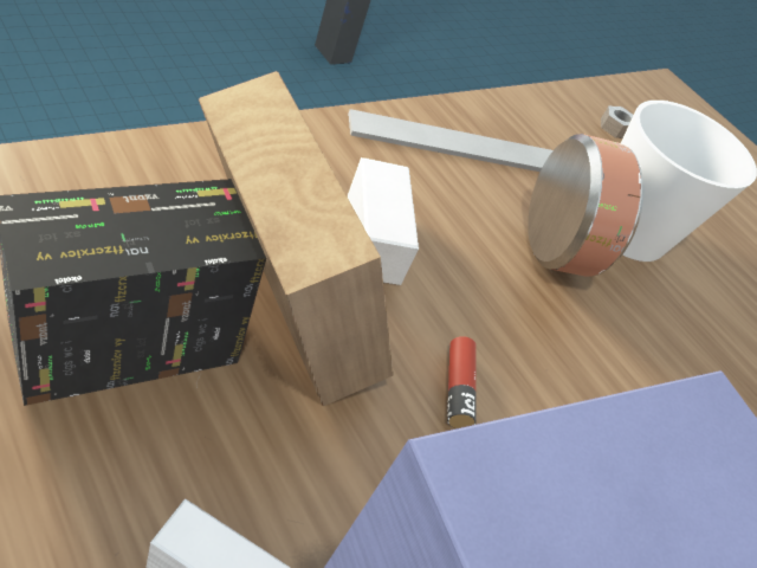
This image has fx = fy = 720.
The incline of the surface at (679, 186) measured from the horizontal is 81°.
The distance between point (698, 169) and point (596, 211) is 14.7 centimetres.
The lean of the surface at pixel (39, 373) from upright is 0°.
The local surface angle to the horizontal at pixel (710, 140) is 81°.
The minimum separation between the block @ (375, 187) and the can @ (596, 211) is 9.2 centimetres.
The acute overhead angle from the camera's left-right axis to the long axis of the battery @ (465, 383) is 84°.
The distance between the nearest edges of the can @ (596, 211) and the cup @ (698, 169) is 1.3 centimetres.
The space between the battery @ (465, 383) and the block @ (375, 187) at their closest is 4.7 centimetres.
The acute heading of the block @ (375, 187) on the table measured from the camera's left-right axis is 87°.
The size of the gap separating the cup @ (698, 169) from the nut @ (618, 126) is 8.6 centimetres.
